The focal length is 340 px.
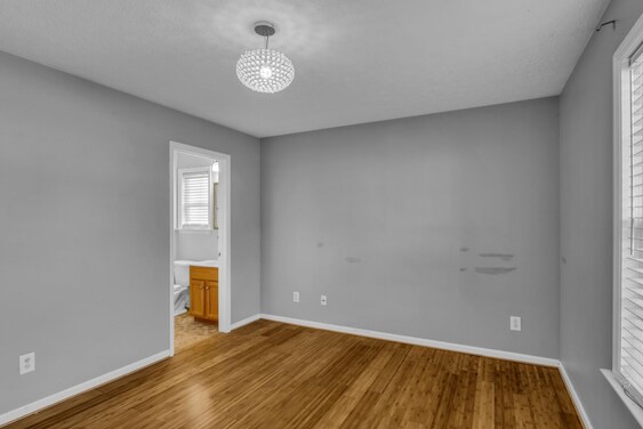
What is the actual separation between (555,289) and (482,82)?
6.47 feet

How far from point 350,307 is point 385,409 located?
1.64 metres

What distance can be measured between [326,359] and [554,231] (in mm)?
2468

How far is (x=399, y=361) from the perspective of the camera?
10.7ft

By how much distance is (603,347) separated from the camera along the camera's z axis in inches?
70.1

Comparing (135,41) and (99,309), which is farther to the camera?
(99,309)

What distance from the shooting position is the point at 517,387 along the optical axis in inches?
106

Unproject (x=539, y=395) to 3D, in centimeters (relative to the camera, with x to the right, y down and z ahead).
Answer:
(169, 140, 257)

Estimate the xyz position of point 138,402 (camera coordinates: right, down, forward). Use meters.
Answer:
(-1.38, 1.42, 2.58)

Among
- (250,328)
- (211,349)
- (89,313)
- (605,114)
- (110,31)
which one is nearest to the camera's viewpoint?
(605,114)

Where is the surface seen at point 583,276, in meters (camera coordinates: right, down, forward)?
(1.73, 0.41, 2.19)

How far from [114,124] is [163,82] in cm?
60

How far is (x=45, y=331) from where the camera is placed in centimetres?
251

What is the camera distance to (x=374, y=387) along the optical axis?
2764mm

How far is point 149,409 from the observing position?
8.16ft

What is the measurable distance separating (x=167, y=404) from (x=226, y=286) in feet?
5.50

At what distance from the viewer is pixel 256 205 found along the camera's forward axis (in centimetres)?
462

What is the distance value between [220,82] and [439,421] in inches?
119

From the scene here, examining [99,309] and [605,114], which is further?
[99,309]

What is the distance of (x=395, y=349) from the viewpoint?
3538 millimetres

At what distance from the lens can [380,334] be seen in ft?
12.7

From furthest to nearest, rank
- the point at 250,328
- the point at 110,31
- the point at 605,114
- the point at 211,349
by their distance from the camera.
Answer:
the point at 250,328
the point at 211,349
the point at 110,31
the point at 605,114

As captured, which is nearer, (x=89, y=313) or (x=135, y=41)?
(x=135, y=41)
